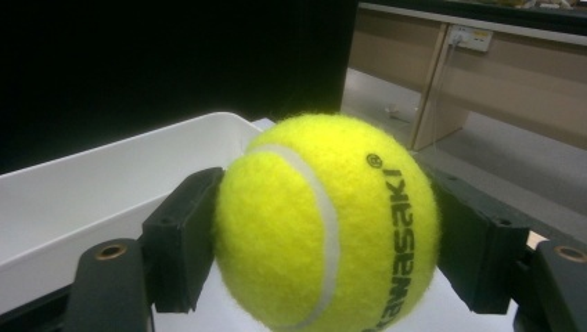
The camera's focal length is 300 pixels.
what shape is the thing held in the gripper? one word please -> round
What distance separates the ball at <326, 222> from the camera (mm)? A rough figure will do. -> 57
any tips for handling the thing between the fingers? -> grip both sides gently but firmly
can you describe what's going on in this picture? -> a black gripper is holding a fuzzy yellow-green tennis ball with a white seam and dark lettering. there's a white tray or bin behind it on the left. further back there's a dark area and a bench or desk with a power outlet on it.
